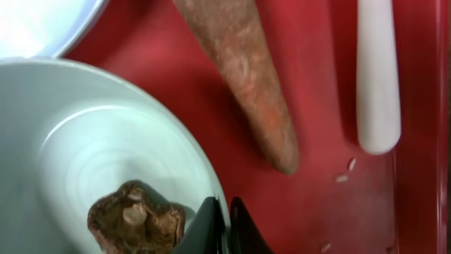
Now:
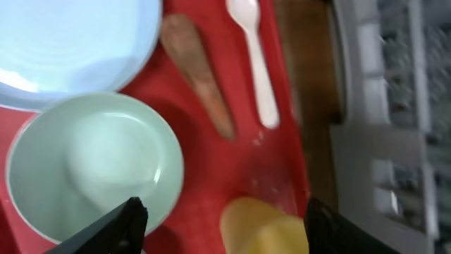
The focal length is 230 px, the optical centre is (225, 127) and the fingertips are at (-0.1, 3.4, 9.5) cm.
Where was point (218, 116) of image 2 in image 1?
[268, 129]
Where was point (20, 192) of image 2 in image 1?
out of view
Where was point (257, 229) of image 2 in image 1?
out of view
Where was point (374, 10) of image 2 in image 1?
out of view
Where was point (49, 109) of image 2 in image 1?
out of view
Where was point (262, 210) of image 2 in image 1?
out of view
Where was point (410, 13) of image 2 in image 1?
out of view
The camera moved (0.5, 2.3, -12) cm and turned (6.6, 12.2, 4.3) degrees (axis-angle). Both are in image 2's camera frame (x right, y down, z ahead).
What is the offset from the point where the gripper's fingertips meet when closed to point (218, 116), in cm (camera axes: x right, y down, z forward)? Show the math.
Match in image 1: (268, 129)
Lens distortion: small
With the camera's turn undone = (268, 129) rotated by (-6.6, -12.2, -4.3) degrees = (220, 154)
Shift in y = 154 - 116 = 38 px
Pixels from centre = 154 - 127 = 27 px
Depth = (focal length · move down - pixels from centre · move ahead) / shift = (230 · 2.3 - 27 · (-12)) / 38 = (529 - (-324)) / 38 = 853 / 38 = 22.4 cm
Right of the camera = (x - centre x) · depth / focal length = (218 - 225) · 22.4 / 230 = -0.7 cm
Down from the camera = (y - centre y) · depth / focal length = (116 - 127) · 22.4 / 230 = -1.1 cm
Offset = (right, down, depth) - fingertips = (-0.7, -1.1, 22.4) - (-0.1, 3.4, 9.5) = (-0.6, -4.5, 12.9) cm
Would the fingertips close on that exact spot? no
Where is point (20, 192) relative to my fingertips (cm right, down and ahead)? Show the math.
Match in image 1: out of view, so can't triangulate
Depth by eye ≈ 16.2 cm
Right of the camera ≈ -14.7 cm
Down from the camera ≈ 4.7 cm
Offset = (right, down, depth) - fingertips = (-14.7, 4.7, 16.2) - (-0.1, 3.4, 9.5) = (-14.6, 1.3, 6.7) cm
Would the fingertips close on that exact spot? no
